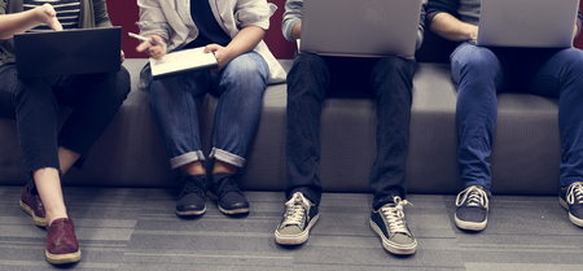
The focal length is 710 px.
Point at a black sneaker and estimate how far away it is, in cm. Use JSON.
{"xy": [394, 228], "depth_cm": 215.1}
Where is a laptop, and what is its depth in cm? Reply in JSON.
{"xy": [68, 52], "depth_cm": 209.2}
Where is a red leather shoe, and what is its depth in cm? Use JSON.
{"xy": [62, 243], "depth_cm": 208.2}
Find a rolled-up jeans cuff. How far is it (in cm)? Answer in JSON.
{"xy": [187, 158], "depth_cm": 235.1}
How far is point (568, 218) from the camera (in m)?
2.34
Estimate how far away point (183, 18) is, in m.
2.50
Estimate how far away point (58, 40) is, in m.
2.05
